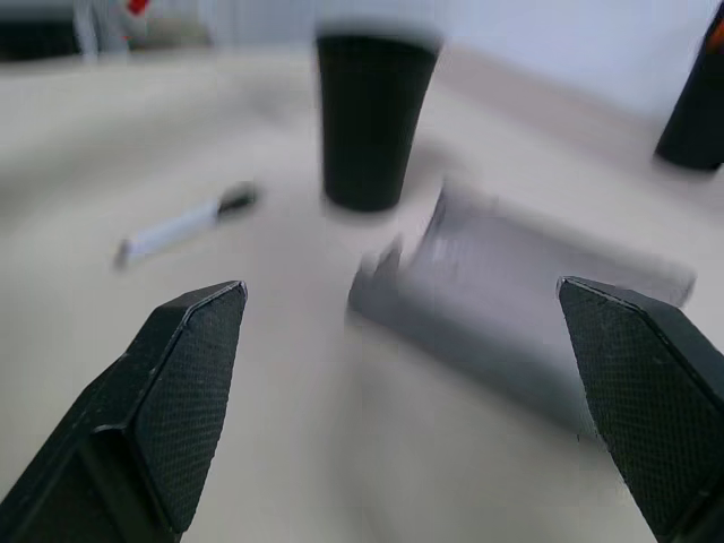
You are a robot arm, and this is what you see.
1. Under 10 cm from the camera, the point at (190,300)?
Yep.
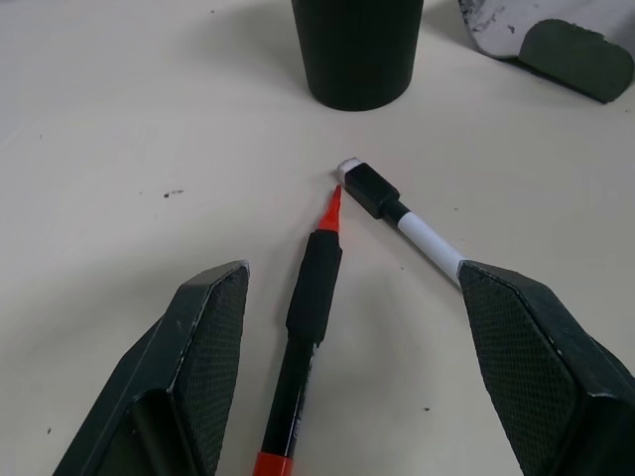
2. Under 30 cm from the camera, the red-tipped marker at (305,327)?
Yep.
